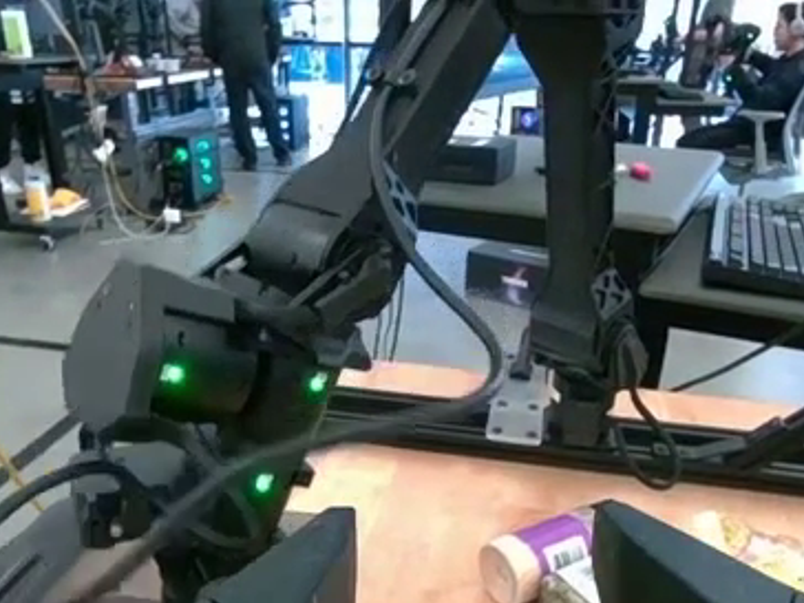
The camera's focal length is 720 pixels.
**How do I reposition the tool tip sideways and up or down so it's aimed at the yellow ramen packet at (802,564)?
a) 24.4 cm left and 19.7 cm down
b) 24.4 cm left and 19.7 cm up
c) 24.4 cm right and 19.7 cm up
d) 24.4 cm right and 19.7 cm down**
d) 24.4 cm right and 19.7 cm down

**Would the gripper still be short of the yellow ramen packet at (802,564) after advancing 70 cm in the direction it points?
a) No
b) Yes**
a) No

